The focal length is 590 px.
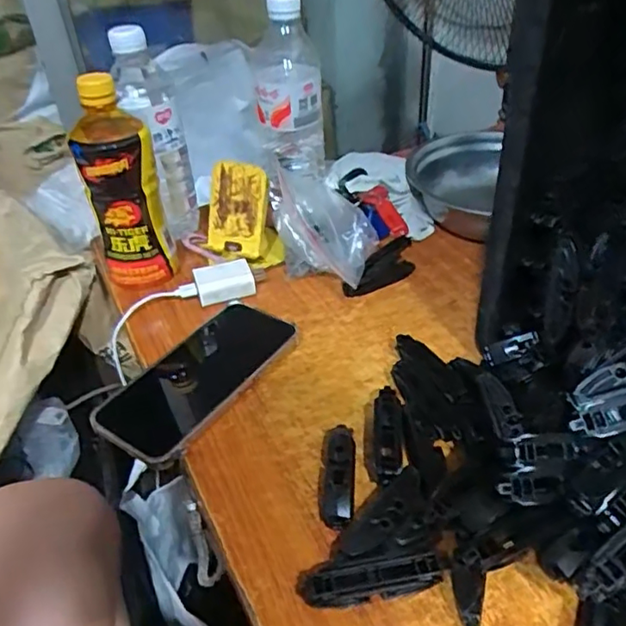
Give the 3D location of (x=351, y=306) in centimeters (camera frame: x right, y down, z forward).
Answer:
(3.6, -0.6, 54.7)

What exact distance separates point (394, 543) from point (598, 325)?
0.584 ft

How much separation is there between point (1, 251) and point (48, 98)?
0.64 meters

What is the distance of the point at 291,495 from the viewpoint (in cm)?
38.9

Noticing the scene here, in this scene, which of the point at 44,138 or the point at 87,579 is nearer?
the point at 87,579

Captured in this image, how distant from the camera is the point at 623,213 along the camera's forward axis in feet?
1.23

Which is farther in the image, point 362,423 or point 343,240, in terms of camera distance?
point 343,240

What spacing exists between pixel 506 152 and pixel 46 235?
554mm

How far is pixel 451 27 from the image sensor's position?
1.36 metres

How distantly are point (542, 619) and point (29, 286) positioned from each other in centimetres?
58.3

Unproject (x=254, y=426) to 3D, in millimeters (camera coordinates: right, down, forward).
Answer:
(-43, 84, 436)

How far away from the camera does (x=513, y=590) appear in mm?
330

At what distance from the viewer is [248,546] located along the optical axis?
35.7 cm

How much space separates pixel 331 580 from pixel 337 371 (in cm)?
18.1

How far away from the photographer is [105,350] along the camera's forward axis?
780 mm

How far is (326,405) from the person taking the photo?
0.45 metres

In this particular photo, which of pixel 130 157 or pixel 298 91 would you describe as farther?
pixel 298 91

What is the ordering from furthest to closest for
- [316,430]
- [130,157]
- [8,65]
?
1. [8,65]
2. [130,157]
3. [316,430]

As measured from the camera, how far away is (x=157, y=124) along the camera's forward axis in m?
0.56

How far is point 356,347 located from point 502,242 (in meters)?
0.15

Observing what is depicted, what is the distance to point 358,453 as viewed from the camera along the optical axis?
41.5 centimetres

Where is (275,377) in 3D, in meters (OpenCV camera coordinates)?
(-0.031, 0.053, 0.478)

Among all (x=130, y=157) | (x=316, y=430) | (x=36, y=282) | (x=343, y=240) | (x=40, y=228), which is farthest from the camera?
(x=40, y=228)
